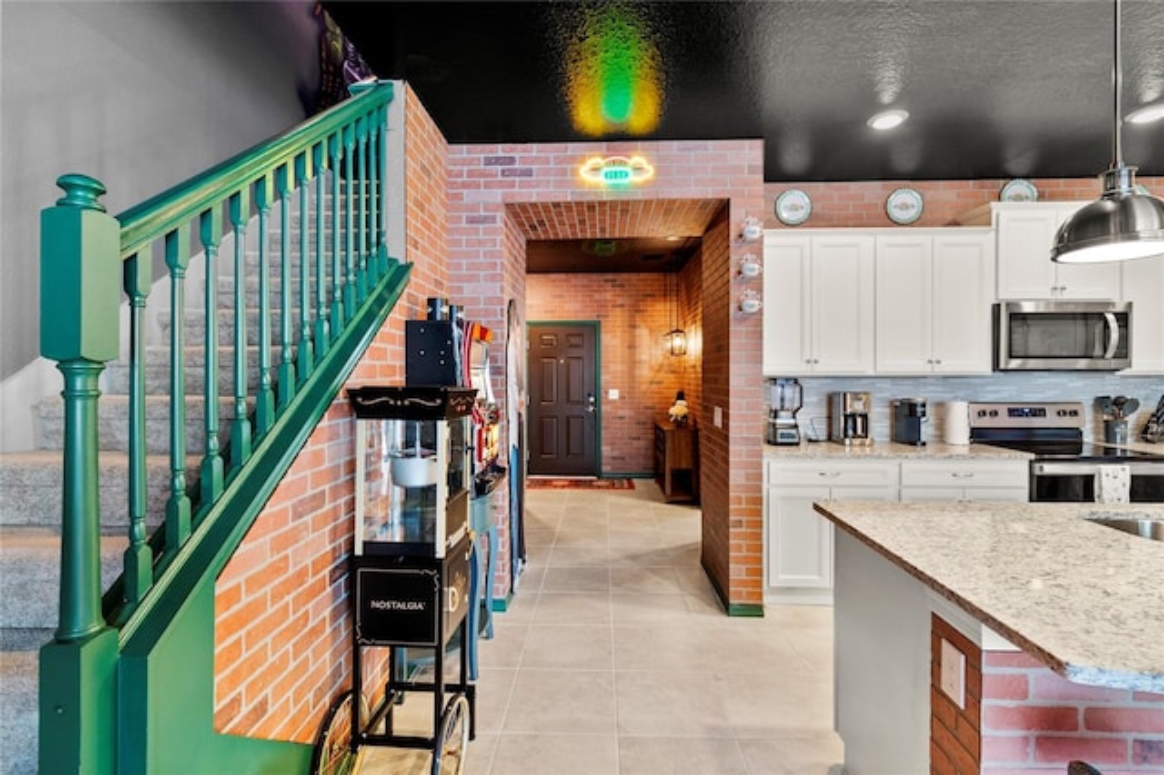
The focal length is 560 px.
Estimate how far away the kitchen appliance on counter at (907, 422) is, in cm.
375.8
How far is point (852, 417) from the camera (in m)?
3.83
